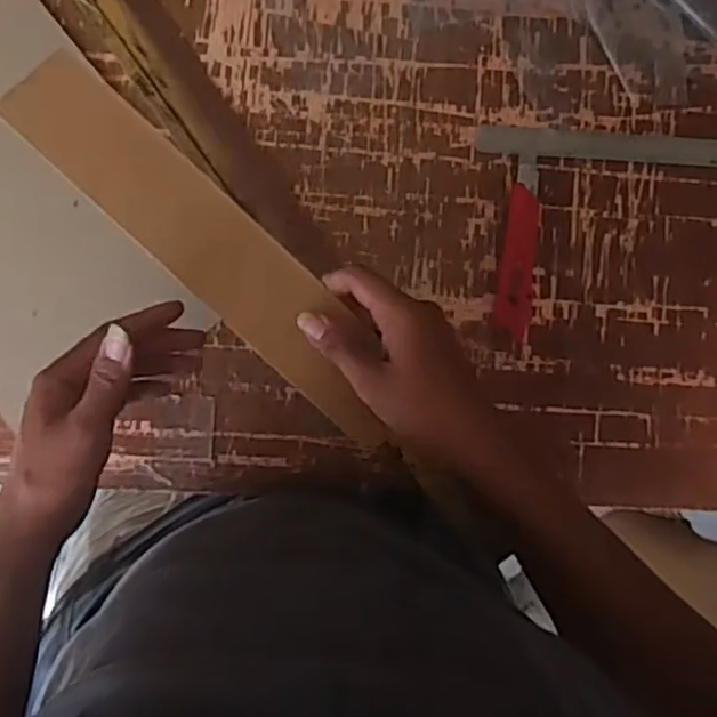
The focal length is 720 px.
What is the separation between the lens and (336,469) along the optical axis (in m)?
0.65

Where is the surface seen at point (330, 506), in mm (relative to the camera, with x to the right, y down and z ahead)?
(-18, 99, 547)

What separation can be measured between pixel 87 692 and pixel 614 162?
0.57 meters

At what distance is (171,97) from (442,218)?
0.864ft

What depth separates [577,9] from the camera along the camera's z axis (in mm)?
638

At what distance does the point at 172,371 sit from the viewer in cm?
53.4

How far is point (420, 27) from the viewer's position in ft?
2.07

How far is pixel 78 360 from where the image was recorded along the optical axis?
48.5 centimetres

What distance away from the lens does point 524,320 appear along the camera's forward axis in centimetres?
63.8

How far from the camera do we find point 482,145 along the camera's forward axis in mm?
636

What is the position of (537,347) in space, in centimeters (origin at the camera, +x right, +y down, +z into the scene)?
(16.2, -1.6, 64.6)

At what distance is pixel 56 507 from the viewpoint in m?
0.46

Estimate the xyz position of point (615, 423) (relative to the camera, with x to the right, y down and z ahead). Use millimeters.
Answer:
(232, 50, 654)

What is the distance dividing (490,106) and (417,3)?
11.8cm

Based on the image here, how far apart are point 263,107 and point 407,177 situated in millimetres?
144

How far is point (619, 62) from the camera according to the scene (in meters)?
0.64
